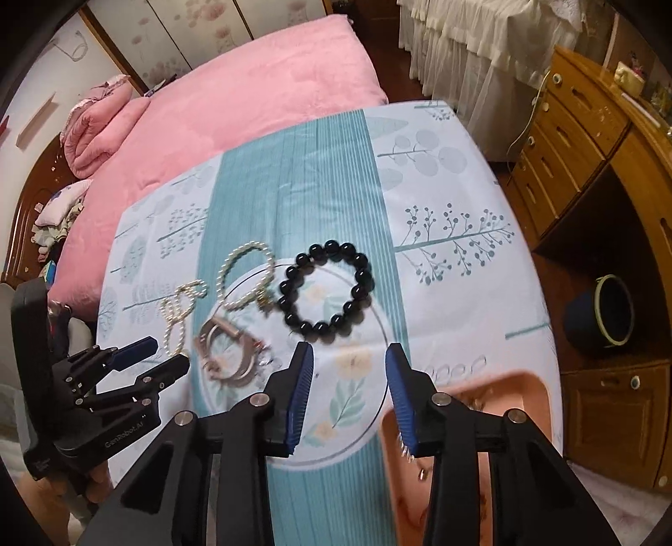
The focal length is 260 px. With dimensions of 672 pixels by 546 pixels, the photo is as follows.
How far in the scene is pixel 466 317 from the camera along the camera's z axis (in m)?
0.210

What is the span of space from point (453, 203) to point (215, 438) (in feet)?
0.898

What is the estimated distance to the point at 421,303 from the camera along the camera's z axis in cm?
22.1

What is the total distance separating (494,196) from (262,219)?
26.6cm

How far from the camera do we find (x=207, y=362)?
238 mm

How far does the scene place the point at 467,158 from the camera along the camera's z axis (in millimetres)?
259

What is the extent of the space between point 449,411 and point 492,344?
0.526 feet

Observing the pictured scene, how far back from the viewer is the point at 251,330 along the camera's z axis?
0.243 meters

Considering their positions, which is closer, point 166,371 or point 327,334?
point 166,371

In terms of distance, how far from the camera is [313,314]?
236 millimetres

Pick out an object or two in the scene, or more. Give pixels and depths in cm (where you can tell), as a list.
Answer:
- pearl bracelet (246,273)
- tray (520,389): 17.3 cm
- black bead bracelet (328,290)
- watch (229,351): 24.1 cm
- pink bed (252,84): 67.7 cm
- cloth (440,189): 25.2 cm

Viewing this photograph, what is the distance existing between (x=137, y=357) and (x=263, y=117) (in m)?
0.657

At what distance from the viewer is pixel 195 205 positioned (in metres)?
0.322

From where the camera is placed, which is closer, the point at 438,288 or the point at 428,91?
the point at 438,288

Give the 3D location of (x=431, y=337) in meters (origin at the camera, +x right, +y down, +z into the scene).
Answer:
(0.072, 0.042, 0.210)

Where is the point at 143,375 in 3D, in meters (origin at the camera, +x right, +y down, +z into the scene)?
(-0.152, 0.065, 0.142)

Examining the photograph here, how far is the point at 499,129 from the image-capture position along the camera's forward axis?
0.758 metres

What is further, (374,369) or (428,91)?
(428,91)
